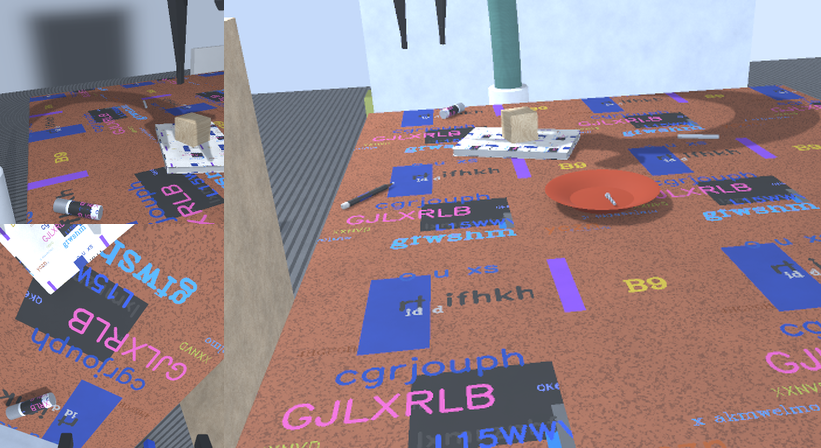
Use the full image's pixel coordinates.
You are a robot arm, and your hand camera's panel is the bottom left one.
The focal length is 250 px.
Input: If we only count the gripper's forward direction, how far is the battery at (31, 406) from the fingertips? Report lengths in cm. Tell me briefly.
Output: The gripper's remaining advance to be level with the battery at (31, 406) is 14.2 centimeters.
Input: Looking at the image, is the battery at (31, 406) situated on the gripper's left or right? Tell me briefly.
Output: Compared with the jaws, the battery at (31, 406) is off to the left.
